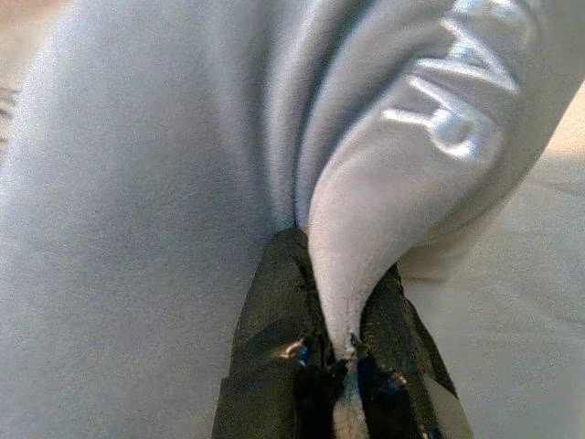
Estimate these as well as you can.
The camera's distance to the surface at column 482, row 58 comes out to 72 mm.
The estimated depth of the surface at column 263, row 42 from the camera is 89 mm.
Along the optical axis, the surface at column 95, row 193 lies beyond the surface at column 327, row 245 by 21 mm.
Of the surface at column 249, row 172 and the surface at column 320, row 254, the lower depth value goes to the surface at column 320, row 254.
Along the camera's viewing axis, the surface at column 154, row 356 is 88 mm out.
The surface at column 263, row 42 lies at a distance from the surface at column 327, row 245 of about 53 mm.
